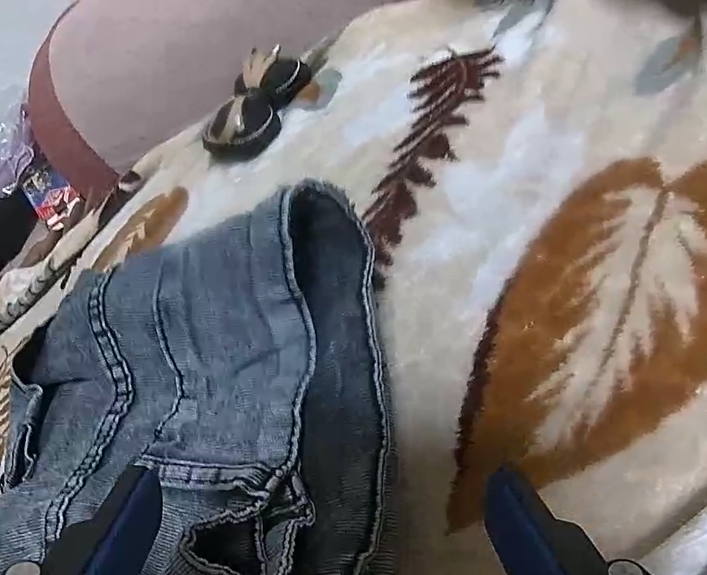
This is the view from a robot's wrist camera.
### Locate the blanket and estimate the distance from the camera (millimetres).
(648, 352), 150 millimetres

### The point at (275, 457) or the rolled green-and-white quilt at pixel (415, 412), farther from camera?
Not in the image

### Looking at this photo, is the point at (77, 344) farther from the camera than the point at (413, 116)?
No

### Where in the image can you see the pants?
(224, 368)

